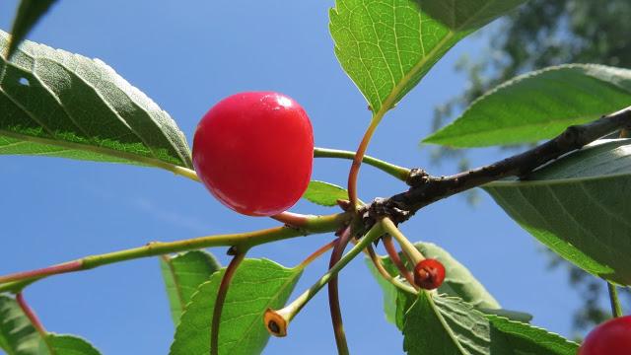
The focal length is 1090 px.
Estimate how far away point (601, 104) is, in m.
0.21
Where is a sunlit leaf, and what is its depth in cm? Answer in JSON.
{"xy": [185, 277], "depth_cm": 24.1}
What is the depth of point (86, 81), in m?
0.18
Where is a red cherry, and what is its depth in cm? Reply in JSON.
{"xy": [255, 152], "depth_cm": 16.5}
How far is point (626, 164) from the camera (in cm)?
17.2
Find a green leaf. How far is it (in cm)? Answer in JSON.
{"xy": [449, 286], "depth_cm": 23.9}
